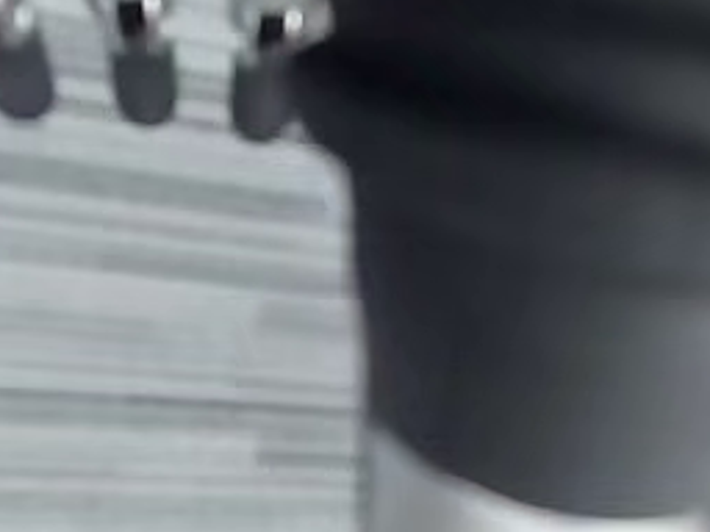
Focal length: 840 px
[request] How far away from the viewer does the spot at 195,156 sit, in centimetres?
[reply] Roughly 62.8 centimetres.
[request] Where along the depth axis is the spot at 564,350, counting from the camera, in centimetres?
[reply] Close to 6.6 centimetres.
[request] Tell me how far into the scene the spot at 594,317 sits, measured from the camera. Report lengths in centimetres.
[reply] I'd estimate 6.4 centimetres.
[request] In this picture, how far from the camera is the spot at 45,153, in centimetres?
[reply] 58.2 centimetres, roughly.
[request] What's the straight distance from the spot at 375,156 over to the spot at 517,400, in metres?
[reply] Around 0.023 metres, point to point.
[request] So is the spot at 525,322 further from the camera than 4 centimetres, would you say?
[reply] yep
